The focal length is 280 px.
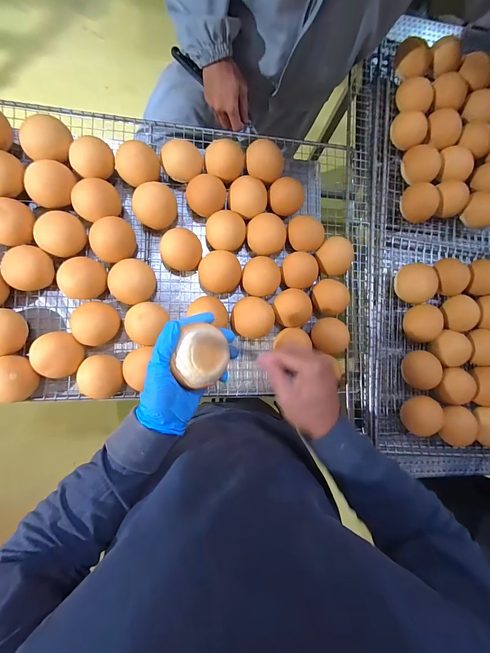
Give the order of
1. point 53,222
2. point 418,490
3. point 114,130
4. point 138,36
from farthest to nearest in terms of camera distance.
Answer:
point 138,36, point 114,130, point 53,222, point 418,490

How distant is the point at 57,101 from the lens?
1263mm

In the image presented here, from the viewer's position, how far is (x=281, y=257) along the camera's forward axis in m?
0.584

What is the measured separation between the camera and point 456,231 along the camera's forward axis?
2.073ft

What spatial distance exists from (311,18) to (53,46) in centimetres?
152.4

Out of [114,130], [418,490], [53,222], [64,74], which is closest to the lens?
[418,490]

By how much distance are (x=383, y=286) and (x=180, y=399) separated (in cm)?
47.4

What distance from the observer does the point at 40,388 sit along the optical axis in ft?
1.625

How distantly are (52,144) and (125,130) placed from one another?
133 mm

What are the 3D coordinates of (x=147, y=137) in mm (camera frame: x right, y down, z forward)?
(-192, -375, 556)

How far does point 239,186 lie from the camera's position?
536mm

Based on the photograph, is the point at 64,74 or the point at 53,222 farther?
the point at 64,74

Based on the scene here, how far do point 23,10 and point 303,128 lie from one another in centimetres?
171.2

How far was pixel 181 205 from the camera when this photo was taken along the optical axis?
1.829 ft

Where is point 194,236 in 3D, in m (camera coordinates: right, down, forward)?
(-0.093, -0.166, 0.516)

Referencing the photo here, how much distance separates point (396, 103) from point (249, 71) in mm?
321

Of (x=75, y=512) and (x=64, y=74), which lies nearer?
(x=75, y=512)

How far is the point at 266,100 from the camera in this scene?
0.603 m

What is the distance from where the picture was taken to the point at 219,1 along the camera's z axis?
0.451 meters

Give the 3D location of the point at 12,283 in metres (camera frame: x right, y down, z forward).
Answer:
(-0.394, -0.073, 0.476)

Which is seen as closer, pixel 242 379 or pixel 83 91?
pixel 242 379

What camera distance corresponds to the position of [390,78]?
0.615 meters

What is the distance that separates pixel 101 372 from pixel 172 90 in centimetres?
59.0
